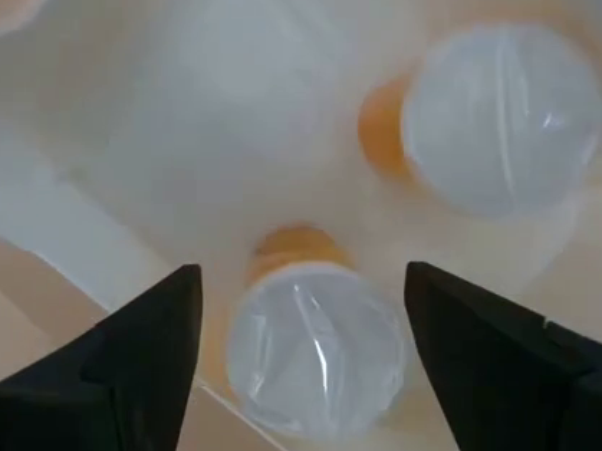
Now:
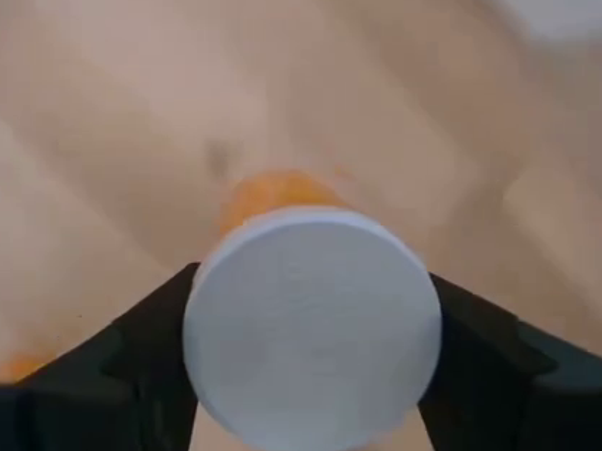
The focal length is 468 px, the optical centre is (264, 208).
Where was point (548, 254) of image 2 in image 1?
out of view
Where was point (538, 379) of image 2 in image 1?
on the gripper
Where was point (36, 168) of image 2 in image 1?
out of view
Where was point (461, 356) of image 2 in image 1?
on the gripper
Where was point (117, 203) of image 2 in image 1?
out of view
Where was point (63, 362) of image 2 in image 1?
on the gripper
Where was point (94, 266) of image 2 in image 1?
out of view
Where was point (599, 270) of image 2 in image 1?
out of view
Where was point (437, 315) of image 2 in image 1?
on the gripper
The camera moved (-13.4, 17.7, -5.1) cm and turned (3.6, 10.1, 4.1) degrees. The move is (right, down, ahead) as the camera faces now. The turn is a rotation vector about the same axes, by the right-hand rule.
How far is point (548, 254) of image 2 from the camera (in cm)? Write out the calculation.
Match in image 1: out of view, so can't triangulate
Estimated depth ≈ 25.5 cm
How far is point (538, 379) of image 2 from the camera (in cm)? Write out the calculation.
Match in image 1: it moves with the camera, so can't triangulate
Estimated depth ≈ 5.8 cm
